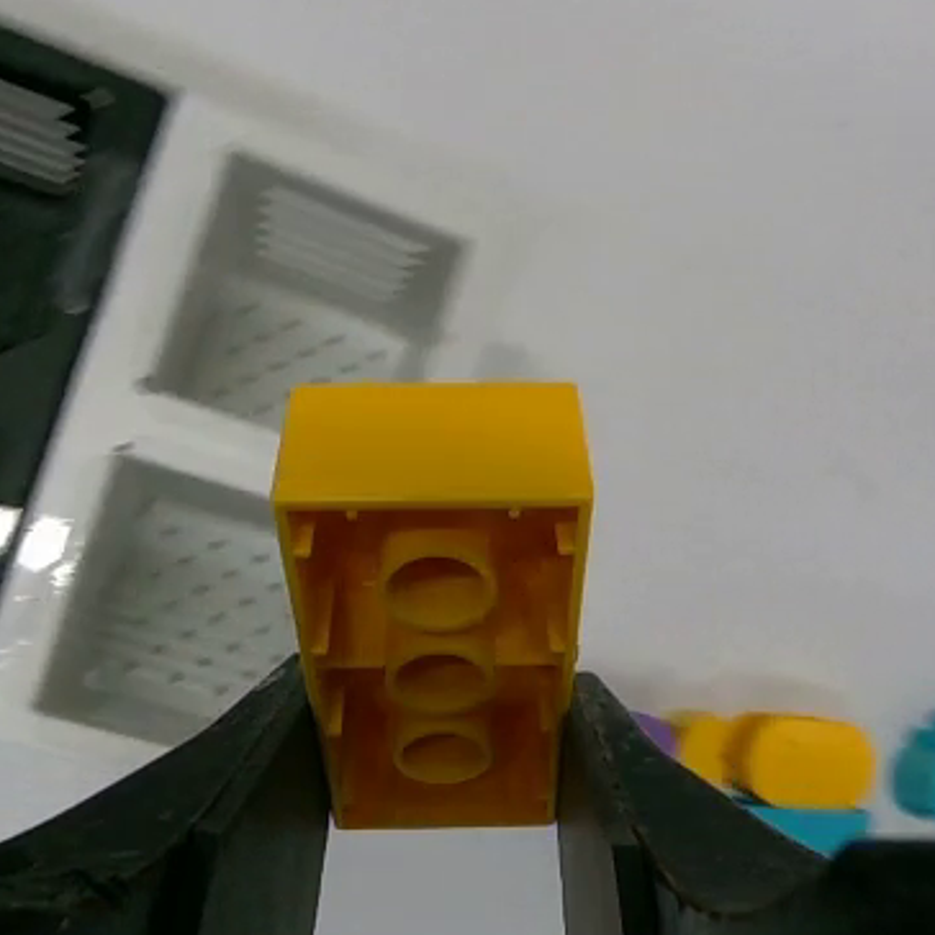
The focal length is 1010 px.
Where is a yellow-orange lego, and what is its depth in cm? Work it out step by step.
Location: (432, 499)
Edges: (291, 606), (579, 606)
Span in pixels = 579 - 291 = 288 px
True span ~ 3.1 cm
Distance from the camera = focal length * true span / span in pixels = 1010 * 3.1 / 288 = 10.9 cm
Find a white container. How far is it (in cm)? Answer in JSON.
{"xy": [191, 432], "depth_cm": 28.0}
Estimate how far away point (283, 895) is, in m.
0.109
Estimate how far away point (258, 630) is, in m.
0.388
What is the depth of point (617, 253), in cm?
45.7
